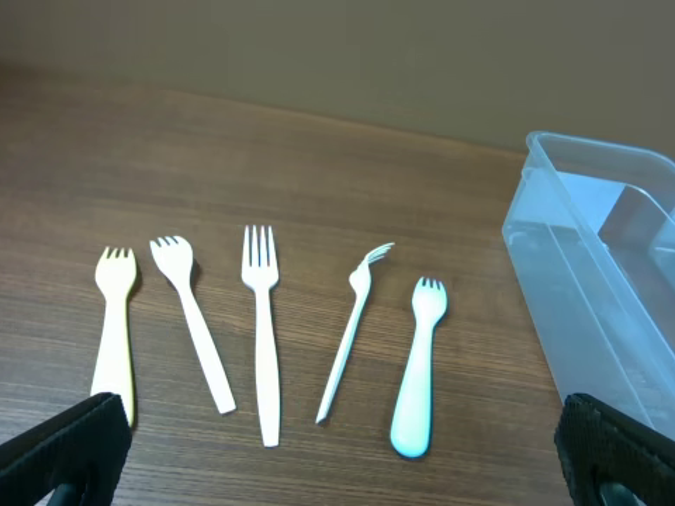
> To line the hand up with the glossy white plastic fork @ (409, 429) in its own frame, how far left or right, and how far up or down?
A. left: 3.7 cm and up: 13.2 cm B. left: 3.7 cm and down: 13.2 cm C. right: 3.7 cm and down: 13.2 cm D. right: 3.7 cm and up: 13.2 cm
C.
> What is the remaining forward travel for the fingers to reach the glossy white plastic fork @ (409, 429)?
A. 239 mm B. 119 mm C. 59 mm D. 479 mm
B.
